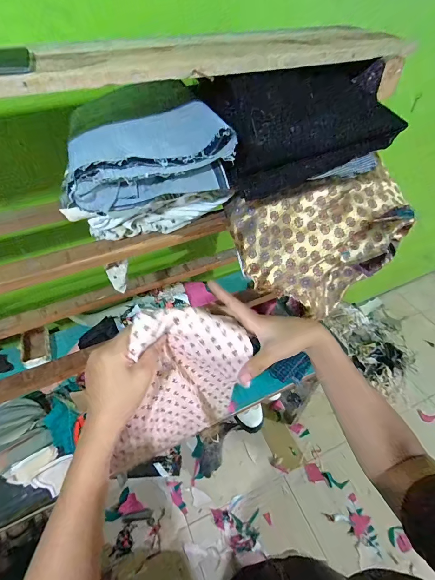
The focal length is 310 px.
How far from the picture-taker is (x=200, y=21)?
0.801 m

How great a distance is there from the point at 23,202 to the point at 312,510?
4.425 feet

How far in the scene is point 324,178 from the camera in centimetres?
48.4

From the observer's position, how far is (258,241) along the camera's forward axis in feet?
1.542

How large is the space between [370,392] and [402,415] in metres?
1.256

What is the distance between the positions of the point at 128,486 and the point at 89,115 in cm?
120.0

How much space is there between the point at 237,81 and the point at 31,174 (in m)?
0.574

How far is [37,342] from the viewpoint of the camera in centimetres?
87.9

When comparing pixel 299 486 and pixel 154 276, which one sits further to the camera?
pixel 299 486

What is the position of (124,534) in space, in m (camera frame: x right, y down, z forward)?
(-0.318, 0.834, 1.057)

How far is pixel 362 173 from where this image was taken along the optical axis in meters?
0.491

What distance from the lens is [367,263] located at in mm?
541

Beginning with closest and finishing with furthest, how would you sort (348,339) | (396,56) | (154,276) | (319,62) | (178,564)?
1. (319,62)
2. (396,56)
3. (154,276)
4. (178,564)
5. (348,339)

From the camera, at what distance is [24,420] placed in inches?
27.34

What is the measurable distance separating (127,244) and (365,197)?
37.7cm

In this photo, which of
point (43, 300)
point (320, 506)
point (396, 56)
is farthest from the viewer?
point (320, 506)

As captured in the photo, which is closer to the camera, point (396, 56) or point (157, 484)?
point (396, 56)

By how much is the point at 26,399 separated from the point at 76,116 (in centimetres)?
63.4

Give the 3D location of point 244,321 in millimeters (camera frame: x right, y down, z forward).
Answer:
(33, 39, 378)

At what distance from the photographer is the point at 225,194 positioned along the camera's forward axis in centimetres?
48.6

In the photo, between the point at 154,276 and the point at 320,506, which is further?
the point at 320,506

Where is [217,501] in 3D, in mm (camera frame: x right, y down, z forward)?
(1, 762, 1116)

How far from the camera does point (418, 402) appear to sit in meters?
1.367
